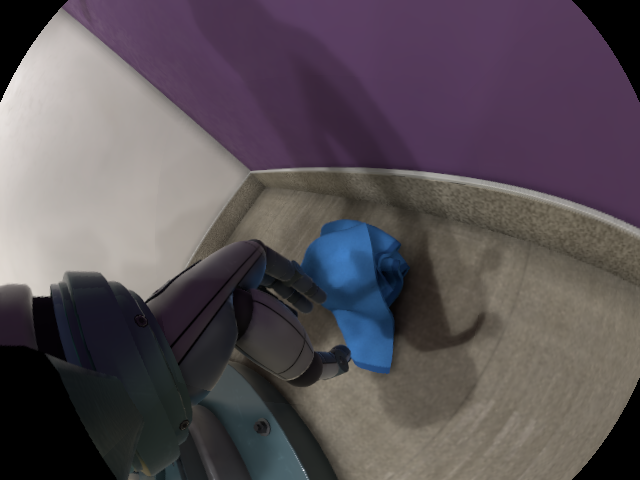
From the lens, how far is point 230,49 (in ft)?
0.54

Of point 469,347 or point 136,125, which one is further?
point 136,125

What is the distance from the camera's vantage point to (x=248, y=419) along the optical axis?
0.639ft

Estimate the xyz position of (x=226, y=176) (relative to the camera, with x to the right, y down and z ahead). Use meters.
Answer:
(-0.292, -0.198, 0.590)

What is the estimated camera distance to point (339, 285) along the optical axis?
230mm

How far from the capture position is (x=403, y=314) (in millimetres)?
215

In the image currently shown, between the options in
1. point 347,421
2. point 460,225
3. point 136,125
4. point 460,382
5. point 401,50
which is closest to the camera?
point 401,50

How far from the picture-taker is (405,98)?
0.14 meters

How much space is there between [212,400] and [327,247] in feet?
1.06

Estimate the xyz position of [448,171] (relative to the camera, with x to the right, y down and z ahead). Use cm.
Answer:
(13.1, -7.0, 17.8)

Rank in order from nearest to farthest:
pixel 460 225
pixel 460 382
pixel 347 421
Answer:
pixel 460 382 < pixel 347 421 < pixel 460 225

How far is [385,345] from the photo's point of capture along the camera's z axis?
0.20 meters

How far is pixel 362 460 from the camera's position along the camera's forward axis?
0.442 ft

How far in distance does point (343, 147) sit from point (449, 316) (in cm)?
24.0

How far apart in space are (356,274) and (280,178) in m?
0.37

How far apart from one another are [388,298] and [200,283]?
20.5 centimetres

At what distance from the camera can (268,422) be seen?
0.586 ft

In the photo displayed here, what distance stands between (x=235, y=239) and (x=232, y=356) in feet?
1.18

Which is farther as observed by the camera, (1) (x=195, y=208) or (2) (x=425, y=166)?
(1) (x=195, y=208)

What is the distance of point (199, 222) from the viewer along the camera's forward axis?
0.58 m

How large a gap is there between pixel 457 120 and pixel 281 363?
0.651 ft

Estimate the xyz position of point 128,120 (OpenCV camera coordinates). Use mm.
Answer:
(-541, -338, 344)
